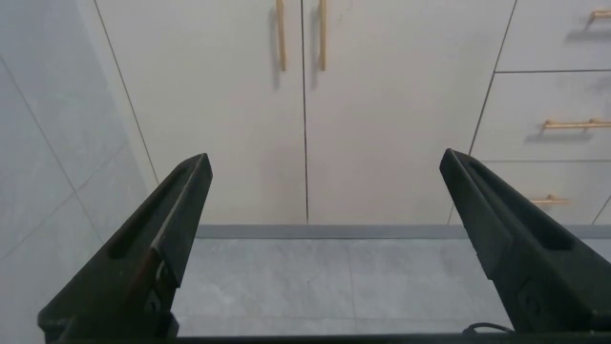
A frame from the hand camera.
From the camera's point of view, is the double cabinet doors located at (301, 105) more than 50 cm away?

yes

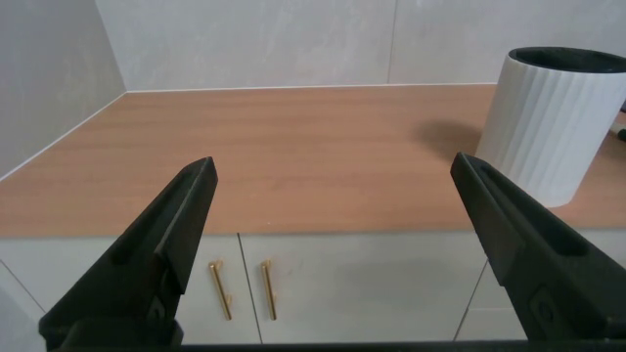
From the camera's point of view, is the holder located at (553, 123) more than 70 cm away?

no

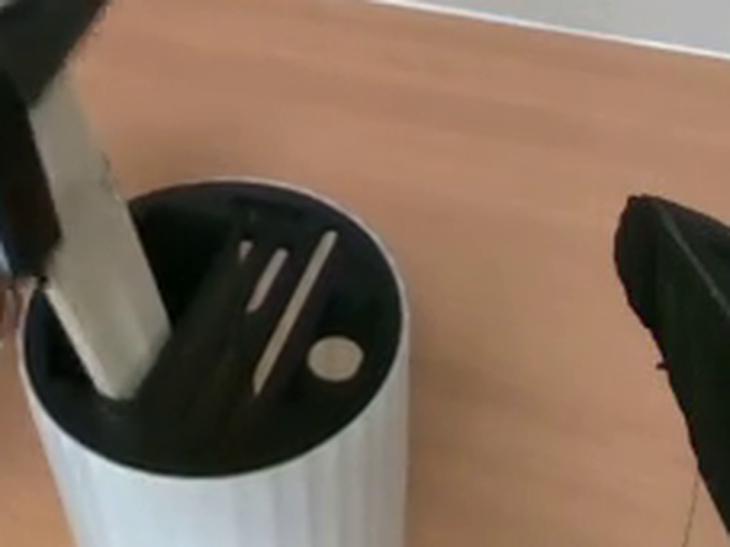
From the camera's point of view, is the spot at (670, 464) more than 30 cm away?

yes

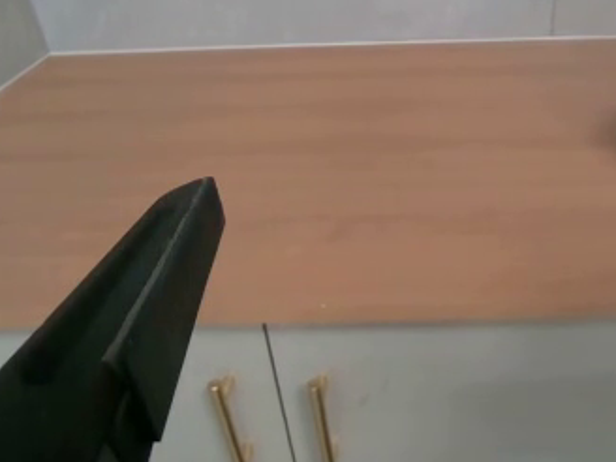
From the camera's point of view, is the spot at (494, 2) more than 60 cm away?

yes

